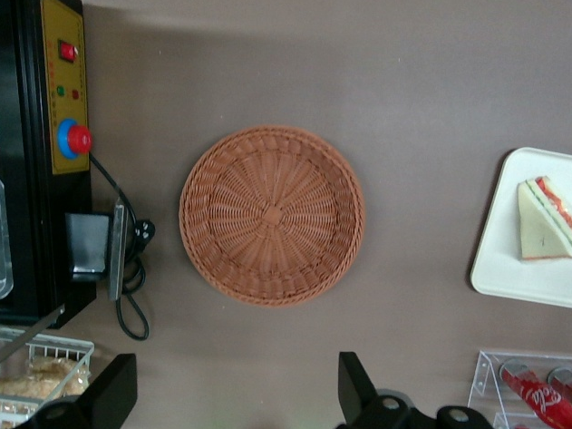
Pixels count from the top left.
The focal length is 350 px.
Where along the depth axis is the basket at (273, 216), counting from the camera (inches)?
about 23.1in
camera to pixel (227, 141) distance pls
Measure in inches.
about 21.2in
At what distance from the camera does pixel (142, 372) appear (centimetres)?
about 66.0cm
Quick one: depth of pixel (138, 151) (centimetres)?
about 58.1cm
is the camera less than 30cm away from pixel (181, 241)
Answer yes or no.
no
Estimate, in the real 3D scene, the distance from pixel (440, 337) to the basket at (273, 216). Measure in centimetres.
about 39.2cm
